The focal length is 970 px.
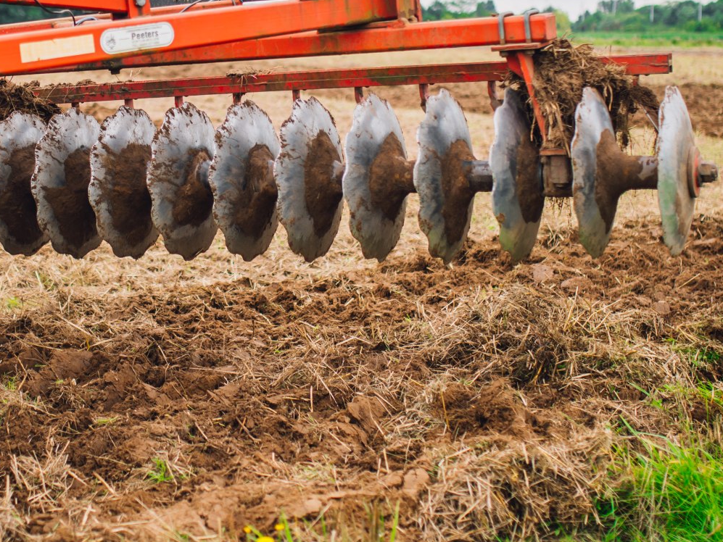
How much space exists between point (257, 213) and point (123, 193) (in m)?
0.60

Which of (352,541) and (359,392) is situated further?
(359,392)

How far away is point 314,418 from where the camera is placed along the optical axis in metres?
3.80

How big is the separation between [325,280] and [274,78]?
1.60 metres

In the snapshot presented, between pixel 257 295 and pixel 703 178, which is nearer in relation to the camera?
pixel 703 178

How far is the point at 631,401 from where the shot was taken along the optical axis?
13.4 feet

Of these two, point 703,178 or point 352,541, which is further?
point 703,178

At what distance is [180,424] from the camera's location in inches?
144

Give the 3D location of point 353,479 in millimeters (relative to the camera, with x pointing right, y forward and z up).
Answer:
(-35, 3265, -677)

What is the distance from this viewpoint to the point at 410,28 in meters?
4.14

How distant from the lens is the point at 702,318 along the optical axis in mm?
4847

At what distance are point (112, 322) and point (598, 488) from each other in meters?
2.47

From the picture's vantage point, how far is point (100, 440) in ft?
11.4

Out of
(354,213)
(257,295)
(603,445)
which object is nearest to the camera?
(603,445)

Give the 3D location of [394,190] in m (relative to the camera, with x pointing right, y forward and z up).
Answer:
(0.14, 4.21, 0.35)

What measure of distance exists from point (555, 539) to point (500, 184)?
1361 mm

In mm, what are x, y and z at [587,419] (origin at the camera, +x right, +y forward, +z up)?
(838, 3886, -554)

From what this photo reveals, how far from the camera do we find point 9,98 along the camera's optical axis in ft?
14.5

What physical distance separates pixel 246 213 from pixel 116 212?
1.93 ft

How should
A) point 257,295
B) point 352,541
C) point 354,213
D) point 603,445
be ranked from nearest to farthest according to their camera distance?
1. point 352,541
2. point 603,445
3. point 354,213
4. point 257,295

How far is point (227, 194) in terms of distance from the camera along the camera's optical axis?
13.7 ft

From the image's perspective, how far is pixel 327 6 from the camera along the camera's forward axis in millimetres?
3953

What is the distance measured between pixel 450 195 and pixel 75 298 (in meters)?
2.19
